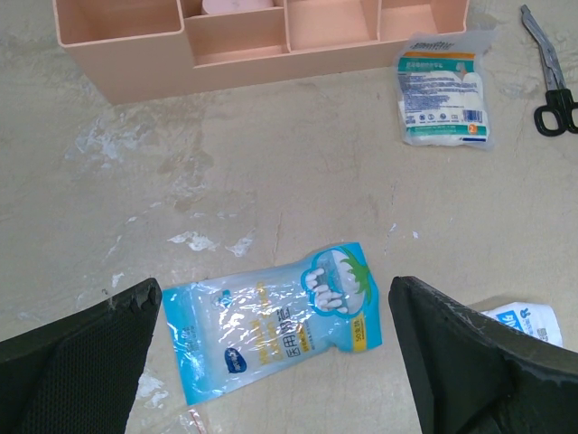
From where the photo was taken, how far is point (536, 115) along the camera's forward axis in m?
0.38

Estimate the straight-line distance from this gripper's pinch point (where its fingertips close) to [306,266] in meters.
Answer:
0.18

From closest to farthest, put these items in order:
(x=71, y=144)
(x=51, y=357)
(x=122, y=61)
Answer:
(x=51, y=357)
(x=122, y=61)
(x=71, y=144)

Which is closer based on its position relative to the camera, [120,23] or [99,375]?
[99,375]

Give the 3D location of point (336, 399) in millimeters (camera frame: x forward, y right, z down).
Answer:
(322, 40, 153)

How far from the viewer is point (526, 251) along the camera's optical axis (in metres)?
0.35

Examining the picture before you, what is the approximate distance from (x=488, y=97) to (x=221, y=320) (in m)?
0.33

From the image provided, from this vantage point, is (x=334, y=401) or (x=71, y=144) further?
(x=71, y=144)

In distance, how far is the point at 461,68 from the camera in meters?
0.37

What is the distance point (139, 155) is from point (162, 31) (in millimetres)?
120

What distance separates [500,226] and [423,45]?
0.599 ft

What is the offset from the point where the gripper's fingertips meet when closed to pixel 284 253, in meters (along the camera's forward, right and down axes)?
(0.191, -0.002, 0.005)

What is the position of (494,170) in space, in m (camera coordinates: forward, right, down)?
(0.366, 0.198, -0.045)

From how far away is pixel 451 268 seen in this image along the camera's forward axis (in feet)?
1.14

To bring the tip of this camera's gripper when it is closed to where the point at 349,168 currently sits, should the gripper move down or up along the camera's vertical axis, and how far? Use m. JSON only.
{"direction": "up", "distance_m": 0.071}

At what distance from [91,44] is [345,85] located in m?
0.21

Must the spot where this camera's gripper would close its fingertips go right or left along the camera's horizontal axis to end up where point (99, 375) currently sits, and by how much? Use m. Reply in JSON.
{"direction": "left", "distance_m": 0.048}

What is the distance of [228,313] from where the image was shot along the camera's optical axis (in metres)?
0.32

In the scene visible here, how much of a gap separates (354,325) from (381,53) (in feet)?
0.80

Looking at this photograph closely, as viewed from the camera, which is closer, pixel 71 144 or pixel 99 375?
pixel 99 375

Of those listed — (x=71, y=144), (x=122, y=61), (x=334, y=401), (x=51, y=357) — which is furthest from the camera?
(x=71, y=144)

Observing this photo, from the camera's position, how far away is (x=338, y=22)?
0.35 metres

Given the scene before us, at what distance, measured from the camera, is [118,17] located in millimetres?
345

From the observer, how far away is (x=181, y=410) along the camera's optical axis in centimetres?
31.3

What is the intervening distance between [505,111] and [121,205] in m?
0.37

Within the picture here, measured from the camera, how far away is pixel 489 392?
0.270 feet

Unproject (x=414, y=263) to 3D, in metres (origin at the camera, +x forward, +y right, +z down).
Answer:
(0.346, 0.114, 0.042)
